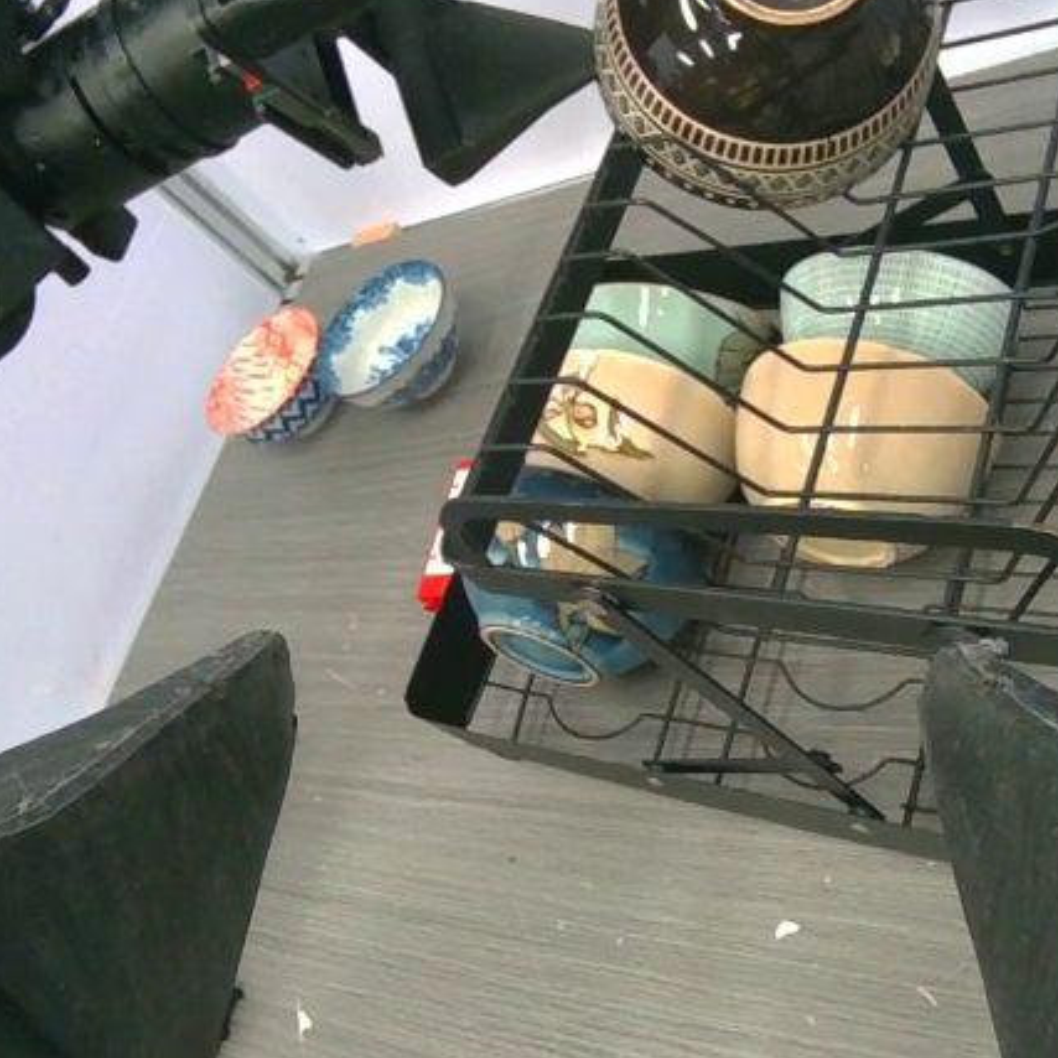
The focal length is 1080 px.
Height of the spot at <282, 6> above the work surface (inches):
13.7
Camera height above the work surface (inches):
17.2
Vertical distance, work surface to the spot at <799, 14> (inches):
10.6
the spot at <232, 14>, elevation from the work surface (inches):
14.0
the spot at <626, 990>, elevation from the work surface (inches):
0.0
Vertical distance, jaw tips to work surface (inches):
12.7
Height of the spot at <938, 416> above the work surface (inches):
3.6
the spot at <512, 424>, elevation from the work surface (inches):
9.5
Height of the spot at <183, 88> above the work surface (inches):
13.2
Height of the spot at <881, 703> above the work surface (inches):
0.0
